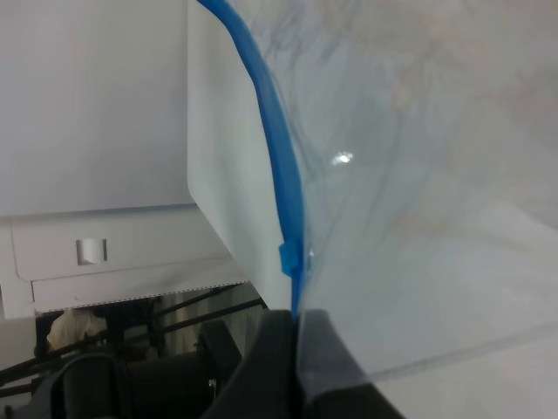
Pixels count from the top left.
Operator: Pixel 177,187 — depth? Measure in centimetres. Round it. Tell me briefly.
Robot: Relative to the camera, pixel 177,187 sits at a depth of 85 cm.
Operator: Pixel 339,29 — depth? Measure in centimetres. Round it. Tell me briefly.
Robot: Relative to the camera, pixel 339,29 sits at a depth of 36 cm.
Operator: Pixel 72,157 — depth? Measure in centimetres. Round it. Tell me briefly.
Robot: Relative to the camera, pixel 72,157 sits at a depth of 78 cm.
Operator: Pixel 107,147 — depth? Measure in centimetres. Round it. Tell me briefly.
Robot: Relative to the camera, pixel 107,147 sits at a depth of 79 cm.
Operator: Pixel 306,31 — depth? Measure in centimetres. Round it. Tell me briefly.
Robot: Relative to the camera, pixel 306,31 sits at a depth of 40 cm.
Operator: Pixel 119,257 — depth? Measure in centimetres. Round it. Tell me briefly.
Robot: Relative to the camera, pixel 119,257 sits at a depth of 129 cm.
